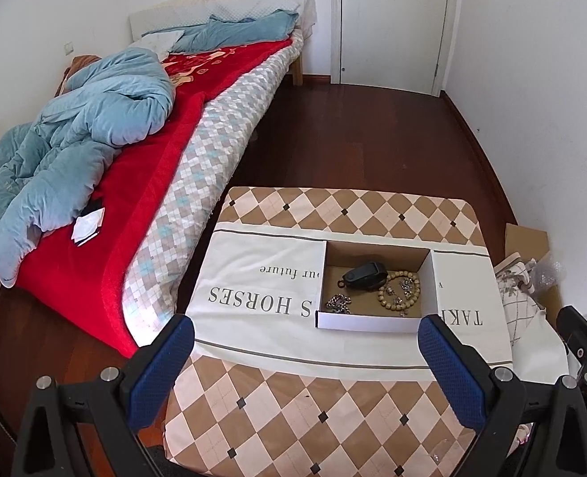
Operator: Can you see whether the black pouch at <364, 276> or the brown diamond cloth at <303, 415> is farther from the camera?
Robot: The black pouch is farther.
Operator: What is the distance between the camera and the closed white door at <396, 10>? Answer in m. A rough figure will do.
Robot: Somewhere near 1.36 m.
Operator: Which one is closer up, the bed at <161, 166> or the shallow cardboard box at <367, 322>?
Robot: That's the shallow cardboard box.
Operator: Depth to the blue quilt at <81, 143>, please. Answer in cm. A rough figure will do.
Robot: Roughly 60 cm.
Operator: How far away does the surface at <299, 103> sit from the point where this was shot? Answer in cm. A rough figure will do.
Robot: Maybe 179 cm.
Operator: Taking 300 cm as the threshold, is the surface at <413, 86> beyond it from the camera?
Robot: no
